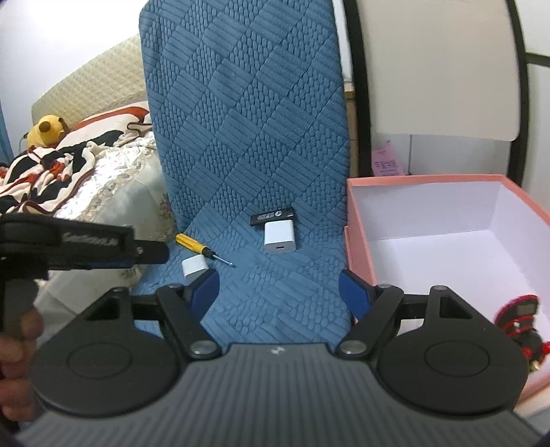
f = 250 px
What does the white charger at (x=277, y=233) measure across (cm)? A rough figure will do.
around 5 cm
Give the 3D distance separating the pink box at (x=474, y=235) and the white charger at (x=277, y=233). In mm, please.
around 339 mm
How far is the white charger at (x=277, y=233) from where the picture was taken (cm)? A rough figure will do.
around 40 cm
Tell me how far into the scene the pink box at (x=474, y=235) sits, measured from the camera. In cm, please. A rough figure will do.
around 34 cm
